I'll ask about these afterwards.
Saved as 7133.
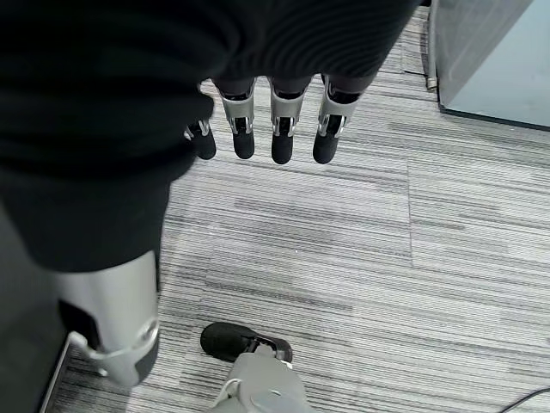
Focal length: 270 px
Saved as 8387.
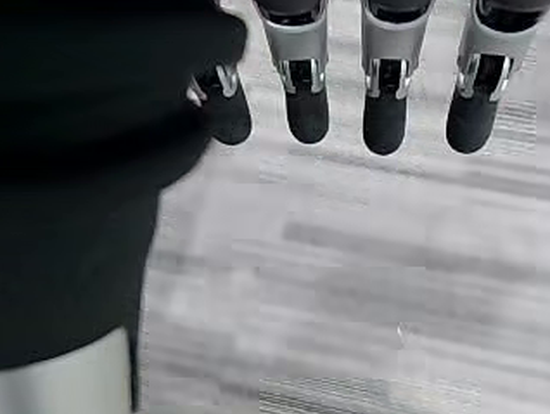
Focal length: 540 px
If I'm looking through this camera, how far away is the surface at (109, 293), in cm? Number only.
7.2
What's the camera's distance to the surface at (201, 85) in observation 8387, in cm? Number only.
14.8
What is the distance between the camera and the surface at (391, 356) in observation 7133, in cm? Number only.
51.7
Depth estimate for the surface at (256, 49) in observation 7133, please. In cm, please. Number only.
6.3
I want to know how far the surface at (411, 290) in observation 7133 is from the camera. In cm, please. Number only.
56.4
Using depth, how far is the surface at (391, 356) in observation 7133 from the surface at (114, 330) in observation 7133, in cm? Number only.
57.3
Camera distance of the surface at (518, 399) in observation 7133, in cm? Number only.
48.3
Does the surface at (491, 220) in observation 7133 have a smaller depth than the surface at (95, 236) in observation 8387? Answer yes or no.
No.
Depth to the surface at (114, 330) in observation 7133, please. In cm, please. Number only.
8.2
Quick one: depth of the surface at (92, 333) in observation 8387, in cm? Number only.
7.3
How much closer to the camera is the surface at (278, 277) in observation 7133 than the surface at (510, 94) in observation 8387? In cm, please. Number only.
15.0
